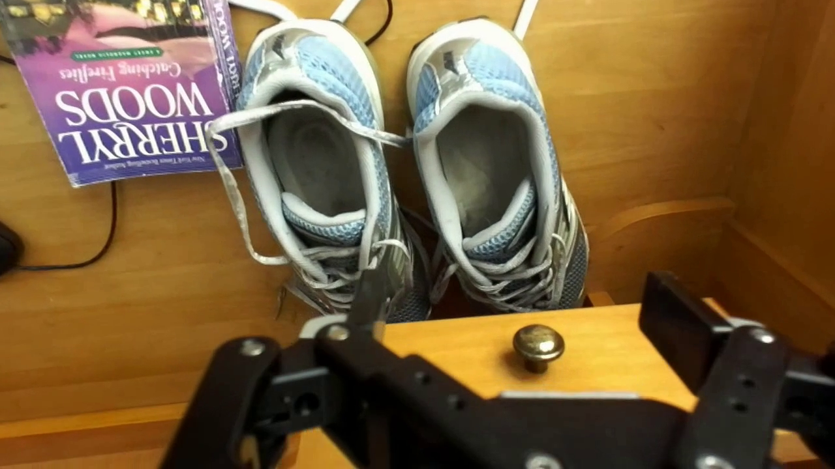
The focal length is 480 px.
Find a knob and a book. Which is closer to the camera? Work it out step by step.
Knob: pixel (537, 341), depth ≈ 20.7 cm
Book: pixel (128, 64), depth ≈ 27.6 cm
Compare the depths: 20.7 < 27.6
Answer: knob
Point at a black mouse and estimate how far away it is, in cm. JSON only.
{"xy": [10, 240], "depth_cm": 36.1}
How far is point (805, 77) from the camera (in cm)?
31.1
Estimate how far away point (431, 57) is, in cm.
27.0
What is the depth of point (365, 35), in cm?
31.1
